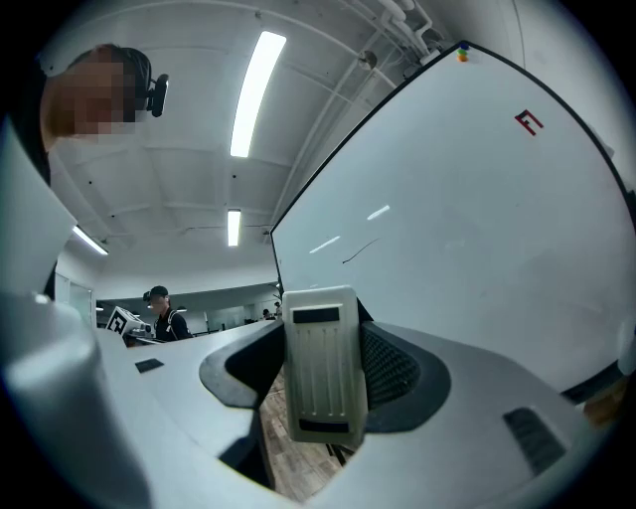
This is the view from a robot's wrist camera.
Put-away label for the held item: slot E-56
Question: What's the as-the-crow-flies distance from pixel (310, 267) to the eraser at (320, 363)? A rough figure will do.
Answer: 0.51 m

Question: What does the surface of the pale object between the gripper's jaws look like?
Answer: It has raised vertical ridges, with a dark strip near its top and another near its bottom.

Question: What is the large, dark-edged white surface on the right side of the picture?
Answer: A whiteboard

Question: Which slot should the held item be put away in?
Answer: Slot E-56

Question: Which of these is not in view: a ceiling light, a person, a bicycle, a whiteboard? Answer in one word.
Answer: Bicycle

